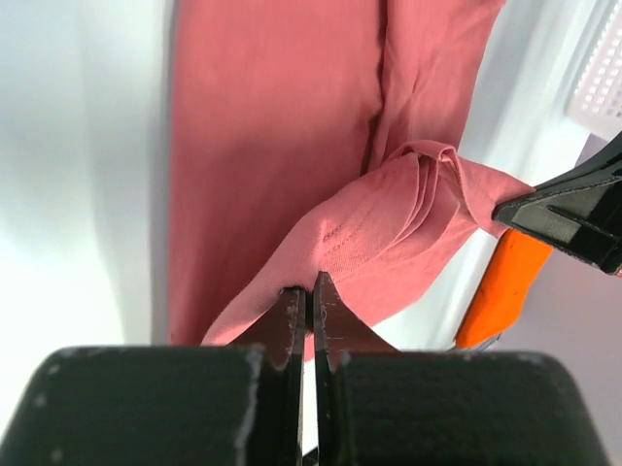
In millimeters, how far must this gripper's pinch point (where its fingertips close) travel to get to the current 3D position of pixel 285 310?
47

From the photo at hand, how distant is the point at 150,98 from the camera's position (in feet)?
0.493

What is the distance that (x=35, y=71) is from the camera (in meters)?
0.124

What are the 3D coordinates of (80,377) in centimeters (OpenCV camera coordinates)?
(-2.0, 1.3, 3.3)

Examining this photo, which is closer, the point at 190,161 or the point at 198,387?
the point at 198,387

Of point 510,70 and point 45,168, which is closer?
point 45,168

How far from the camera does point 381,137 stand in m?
0.225

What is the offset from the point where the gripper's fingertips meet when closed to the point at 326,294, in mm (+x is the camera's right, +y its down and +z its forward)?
(6, 2, -33)

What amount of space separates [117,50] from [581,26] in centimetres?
48.2

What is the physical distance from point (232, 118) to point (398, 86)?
4.13 inches

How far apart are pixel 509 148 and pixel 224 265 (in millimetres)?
367

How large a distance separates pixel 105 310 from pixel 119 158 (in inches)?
2.90

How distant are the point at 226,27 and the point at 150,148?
0.188 feet

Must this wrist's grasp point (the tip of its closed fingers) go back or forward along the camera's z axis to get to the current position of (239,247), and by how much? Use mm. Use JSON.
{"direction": "forward", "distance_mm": 44}

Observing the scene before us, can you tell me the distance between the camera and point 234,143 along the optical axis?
0.556ft

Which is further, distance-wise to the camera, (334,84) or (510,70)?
(510,70)

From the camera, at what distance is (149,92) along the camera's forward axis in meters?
0.149

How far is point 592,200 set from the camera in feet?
0.845

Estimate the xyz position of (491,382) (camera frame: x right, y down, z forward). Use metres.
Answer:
(0.015, 0.013, 0.032)

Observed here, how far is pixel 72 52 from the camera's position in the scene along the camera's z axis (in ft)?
0.421

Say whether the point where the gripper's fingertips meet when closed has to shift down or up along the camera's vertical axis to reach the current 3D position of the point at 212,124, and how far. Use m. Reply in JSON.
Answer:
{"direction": "up", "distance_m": 0.062}

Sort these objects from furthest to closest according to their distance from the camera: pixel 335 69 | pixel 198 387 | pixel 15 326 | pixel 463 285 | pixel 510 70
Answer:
pixel 463 285 → pixel 510 70 → pixel 335 69 → pixel 15 326 → pixel 198 387

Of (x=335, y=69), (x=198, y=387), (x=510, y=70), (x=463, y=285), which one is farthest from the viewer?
(x=463, y=285)

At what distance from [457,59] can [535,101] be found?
23.2 cm

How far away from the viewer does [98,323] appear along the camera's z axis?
0.178 metres

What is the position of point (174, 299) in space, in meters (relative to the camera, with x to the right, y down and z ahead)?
(-0.066, 0.033, 0.181)

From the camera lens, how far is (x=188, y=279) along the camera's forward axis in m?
0.180
